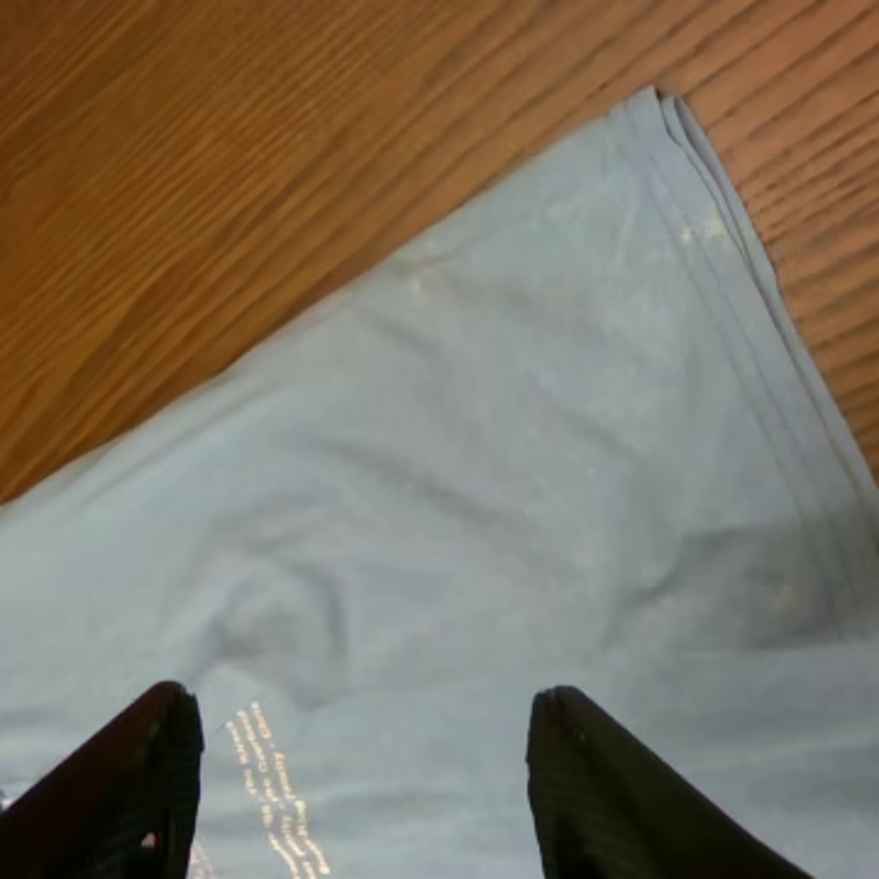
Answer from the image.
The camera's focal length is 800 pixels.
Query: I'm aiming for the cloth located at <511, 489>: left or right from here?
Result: Right.
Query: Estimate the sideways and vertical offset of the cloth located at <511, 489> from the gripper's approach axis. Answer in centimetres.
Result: Right by 5.2 cm, down by 6.2 cm.
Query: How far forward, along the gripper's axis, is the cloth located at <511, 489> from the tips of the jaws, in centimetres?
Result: Approx. 17.4 cm.
